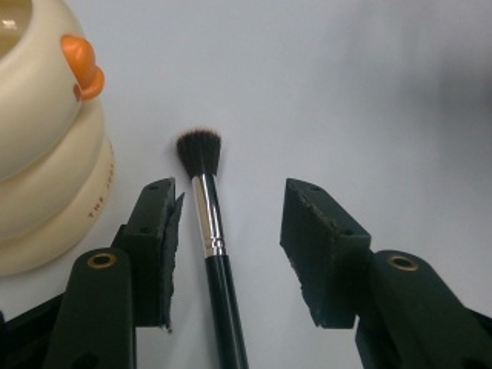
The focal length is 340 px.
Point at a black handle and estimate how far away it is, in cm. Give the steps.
Location: (229, 339)
Edges: (213, 315), (238, 311)
Apparent size = sqrt((238 - 213)**2 + (315 - 311)**2) = 25 px
Physical size ~ 1.1 cm
Depth = focal length * physical size / apparent size = 340 * 1.1 / 25 = 15.0 cm
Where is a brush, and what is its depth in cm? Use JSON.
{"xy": [200, 142], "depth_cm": 18.9}
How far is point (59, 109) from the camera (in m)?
0.106
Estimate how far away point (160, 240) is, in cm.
7.7
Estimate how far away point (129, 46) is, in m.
0.253
